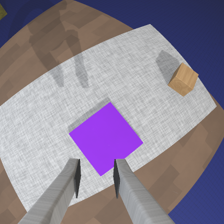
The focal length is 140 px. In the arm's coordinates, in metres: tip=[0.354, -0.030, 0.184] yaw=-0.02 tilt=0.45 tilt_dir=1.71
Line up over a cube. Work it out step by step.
Cube: pixel (183, 79)
Spot straight below the gripper: (101, 159)
Error right in the image: about 0.131 m
Error up in the image: about 0.120 m
Image right, in the arm's axes = (cos(yaw), sin(yaw)) = (cos(-0.02), sin(-0.02)) = (1.000, -0.020)
Image up, in the arm's axes = (-sin(yaw), cos(yaw)) = (0.020, 1.000)
Move = error right * image right + error up * image up = 0.131 * (1.000, -0.020) + 0.120 * (0.020, 1.000) = (0.133, 0.117) m
Goal = tip + move = (0.354, -0.030) + (0.133, 0.117) = (0.487, 0.087) m
Distance to move = sqrt(0.133^2 + 0.117^2) = 0.177 m
Lined up before moving (within 0.02 m)? 0.177 >= 0.02, so no
